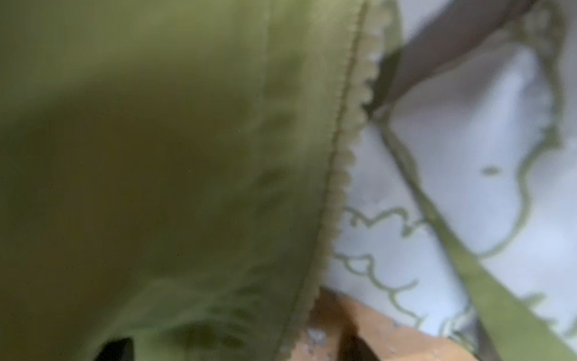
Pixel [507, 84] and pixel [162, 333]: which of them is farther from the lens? pixel [162, 333]
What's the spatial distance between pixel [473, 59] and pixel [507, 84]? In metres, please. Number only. 0.006
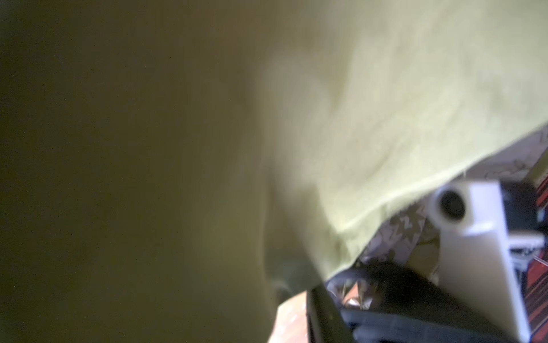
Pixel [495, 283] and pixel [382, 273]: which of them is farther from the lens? pixel [382, 273]
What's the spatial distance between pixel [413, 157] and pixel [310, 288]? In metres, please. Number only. 0.066
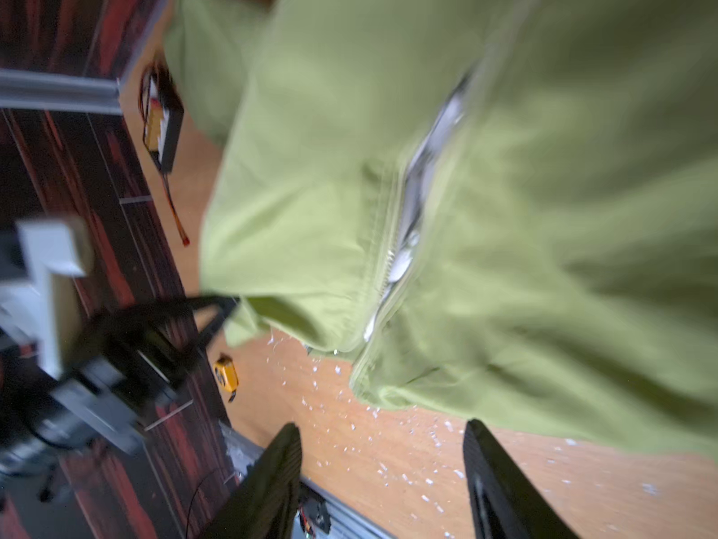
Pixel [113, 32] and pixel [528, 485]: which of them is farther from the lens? pixel [113, 32]
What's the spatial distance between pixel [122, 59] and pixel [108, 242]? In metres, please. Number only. 0.332
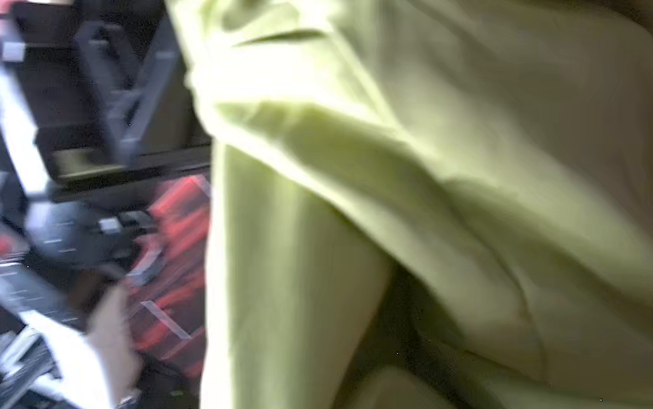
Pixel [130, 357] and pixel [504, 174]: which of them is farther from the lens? pixel [130, 357]
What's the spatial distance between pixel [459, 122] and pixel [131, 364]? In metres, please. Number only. 0.422
